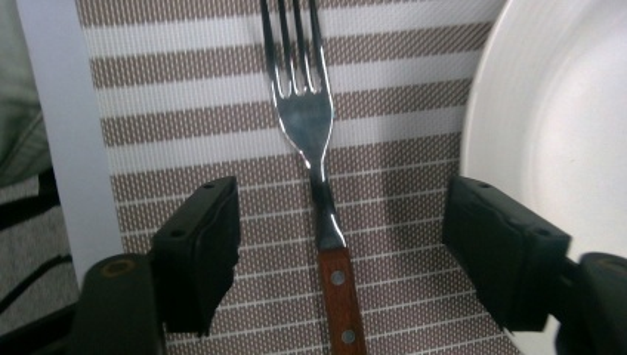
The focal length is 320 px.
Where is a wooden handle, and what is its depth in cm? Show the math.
Pixel: (342, 314)
Endpoints: (326, 304), (357, 300)
Apparent size = √((357 − 326)² + (304 − 300)²) = 31 px
Physical size ≈ 1.3 cm
Depth = focal length × physical size / apparent size = 320 × 1.3 / 31 = 13.4 cm
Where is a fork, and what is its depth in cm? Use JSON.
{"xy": [303, 104], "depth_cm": 13.1}
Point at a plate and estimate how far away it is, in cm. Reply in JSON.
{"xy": [544, 135], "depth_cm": 14.0}
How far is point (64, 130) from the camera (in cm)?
12.3
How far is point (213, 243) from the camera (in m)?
0.08
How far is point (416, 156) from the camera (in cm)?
14.2
